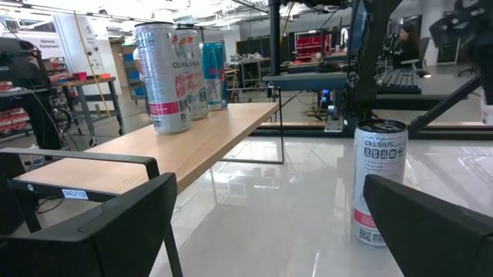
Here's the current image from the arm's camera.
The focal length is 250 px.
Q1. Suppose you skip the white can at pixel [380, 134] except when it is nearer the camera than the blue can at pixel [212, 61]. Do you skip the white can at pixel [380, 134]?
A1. No

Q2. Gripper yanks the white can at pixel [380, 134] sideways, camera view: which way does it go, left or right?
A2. Left

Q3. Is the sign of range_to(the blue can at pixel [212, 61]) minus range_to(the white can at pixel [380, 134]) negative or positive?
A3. Positive

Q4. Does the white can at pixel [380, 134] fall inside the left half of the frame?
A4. No

